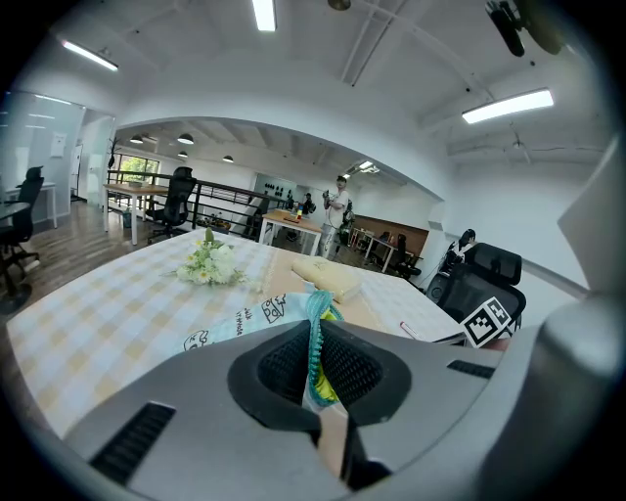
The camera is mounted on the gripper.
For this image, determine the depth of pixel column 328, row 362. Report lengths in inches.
Depth: 3.5 in.
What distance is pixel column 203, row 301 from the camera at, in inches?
Approximately 10.2 in.
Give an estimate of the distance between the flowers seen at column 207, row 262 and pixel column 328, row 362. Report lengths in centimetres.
My estimate is 32.2 cm.
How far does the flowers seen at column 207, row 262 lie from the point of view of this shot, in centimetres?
It's about 29.0 cm away.
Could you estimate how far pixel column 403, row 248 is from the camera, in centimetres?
340.7 cm from the camera.
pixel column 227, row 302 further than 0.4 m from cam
No
